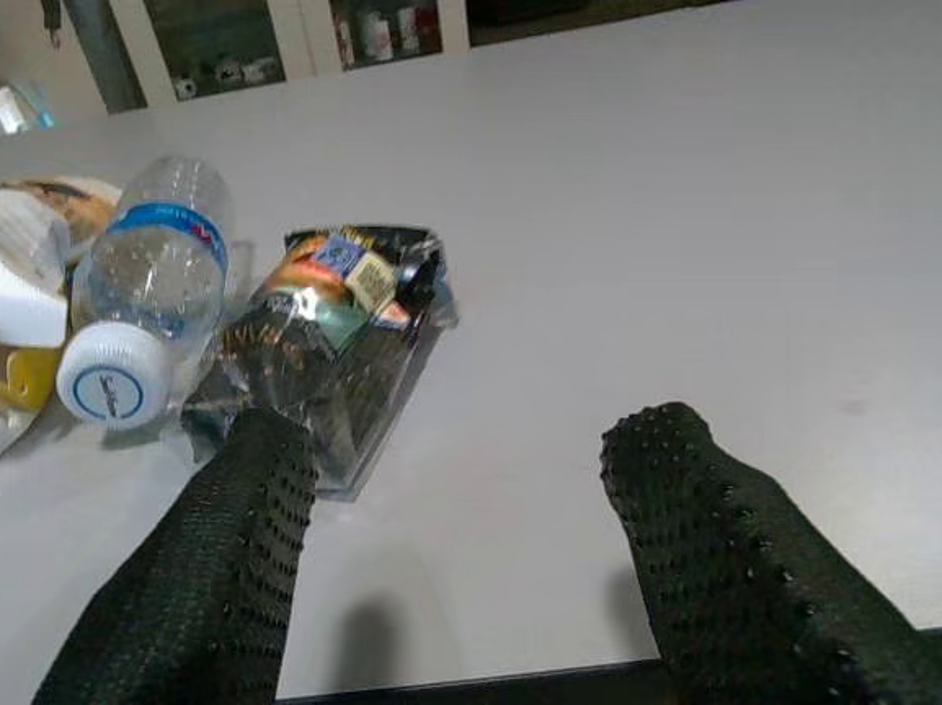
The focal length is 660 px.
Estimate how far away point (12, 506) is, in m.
0.186
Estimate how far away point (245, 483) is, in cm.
7.8
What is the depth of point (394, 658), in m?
0.134
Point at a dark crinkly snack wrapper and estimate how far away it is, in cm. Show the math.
Pixel: (330, 343)
Opposite edges: (253, 297), (410, 388)
Size in pixels = √((410 − 253)² + (388 − 297)²) = 181 px
Actual size ≈ 5.5 cm
Depth = focal length × actual size ÷ size in pixels = 660 × 5.5 ÷ 181 = 20.1 cm
